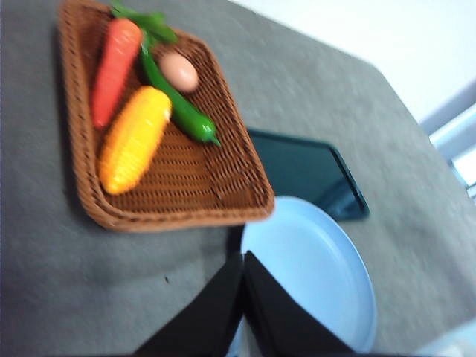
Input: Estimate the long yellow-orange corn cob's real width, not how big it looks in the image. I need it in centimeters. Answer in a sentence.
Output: For the long yellow-orange corn cob, the width is 4.7 centimetres.
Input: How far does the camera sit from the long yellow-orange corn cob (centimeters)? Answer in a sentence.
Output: The photo places the long yellow-orange corn cob at a depth of 32.1 centimetres.
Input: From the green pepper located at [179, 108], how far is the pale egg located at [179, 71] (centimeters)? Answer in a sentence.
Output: The vector from the green pepper to the pale egg has a length of 6.2 centimetres.
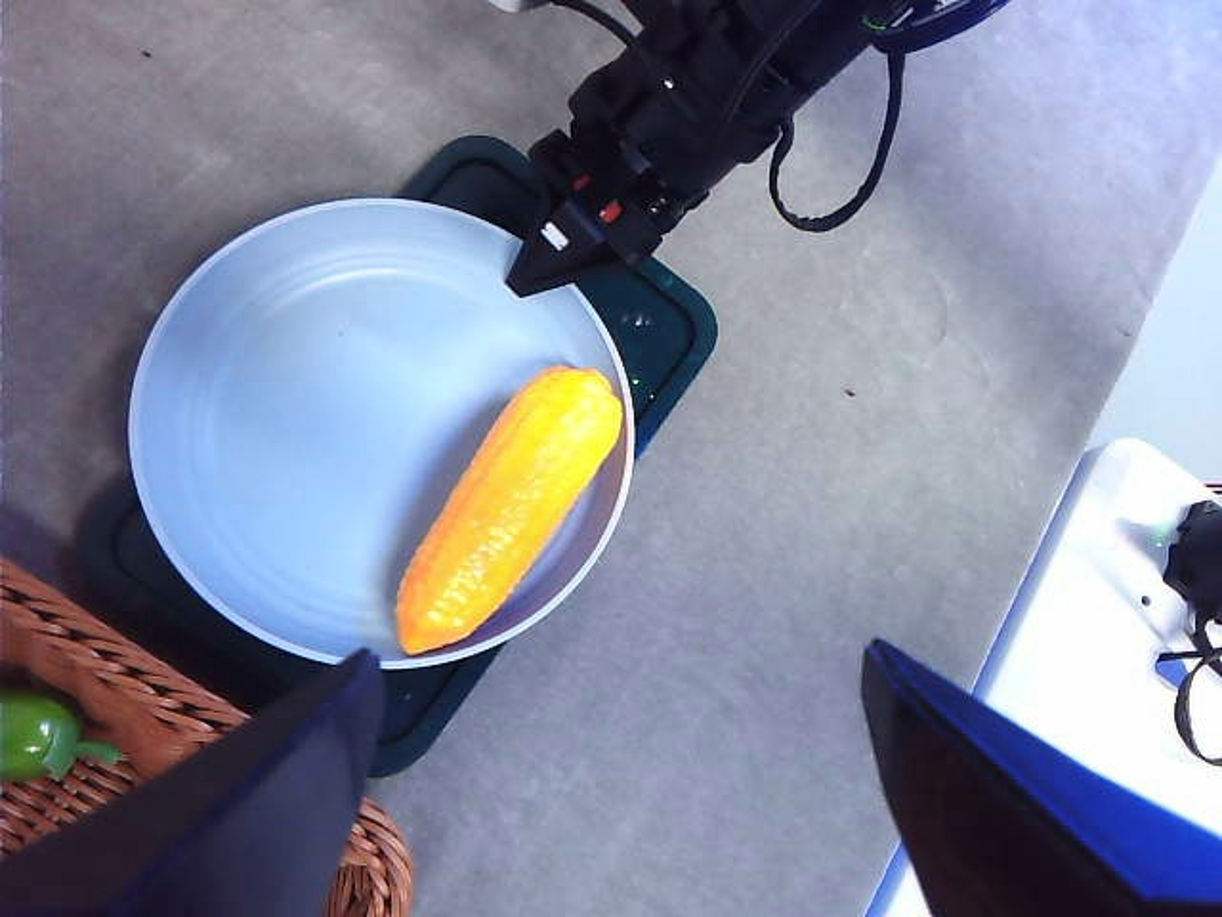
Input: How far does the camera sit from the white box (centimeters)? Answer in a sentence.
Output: The photo places the white box at a depth of 45.3 centimetres.
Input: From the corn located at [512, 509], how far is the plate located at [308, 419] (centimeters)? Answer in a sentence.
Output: The vector from the corn to the plate has a length of 10.6 centimetres.
